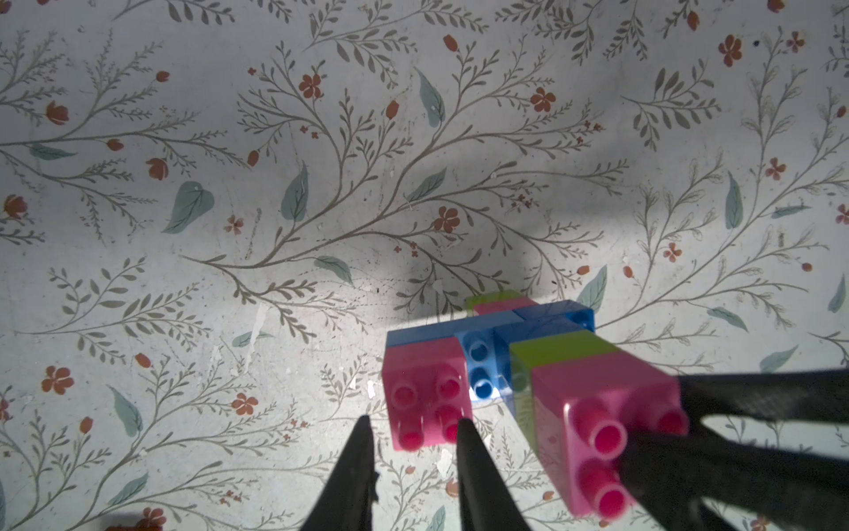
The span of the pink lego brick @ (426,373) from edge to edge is 30 millimeters.
